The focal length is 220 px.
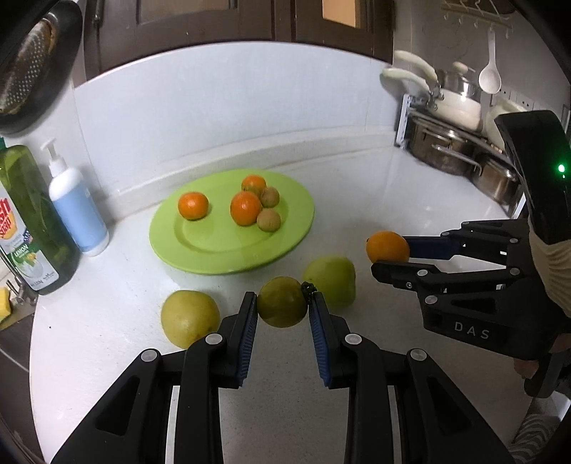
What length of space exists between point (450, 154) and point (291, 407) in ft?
1.833

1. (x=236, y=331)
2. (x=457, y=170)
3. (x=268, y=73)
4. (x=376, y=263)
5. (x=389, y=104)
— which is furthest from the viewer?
(x=389, y=104)

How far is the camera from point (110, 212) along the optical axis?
0.286 meters

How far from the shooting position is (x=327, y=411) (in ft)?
0.402

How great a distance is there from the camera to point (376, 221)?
282mm

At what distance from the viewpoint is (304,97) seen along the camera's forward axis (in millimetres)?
355

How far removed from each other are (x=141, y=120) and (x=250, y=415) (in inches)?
15.15

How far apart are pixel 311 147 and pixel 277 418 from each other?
44.3cm

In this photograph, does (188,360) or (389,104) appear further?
(389,104)

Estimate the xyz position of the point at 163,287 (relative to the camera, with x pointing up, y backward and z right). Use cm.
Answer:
(-4.8, -20.6, -12.7)

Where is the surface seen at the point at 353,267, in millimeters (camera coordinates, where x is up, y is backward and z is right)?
(-22, -179, 60)

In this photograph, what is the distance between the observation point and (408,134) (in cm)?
49.3

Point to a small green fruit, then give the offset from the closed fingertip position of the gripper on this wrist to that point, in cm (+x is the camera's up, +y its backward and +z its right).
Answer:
(282, 301), offset (0.5, 2.3, 0.0)

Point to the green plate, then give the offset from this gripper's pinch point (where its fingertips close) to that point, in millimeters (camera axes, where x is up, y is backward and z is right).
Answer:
(199, 250), offset (25, -104, -94)

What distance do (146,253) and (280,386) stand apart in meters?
0.223

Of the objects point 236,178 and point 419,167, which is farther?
point 419,167

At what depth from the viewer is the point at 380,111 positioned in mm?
459

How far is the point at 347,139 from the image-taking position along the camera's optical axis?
1.476 feet

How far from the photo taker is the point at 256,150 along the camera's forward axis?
367mm
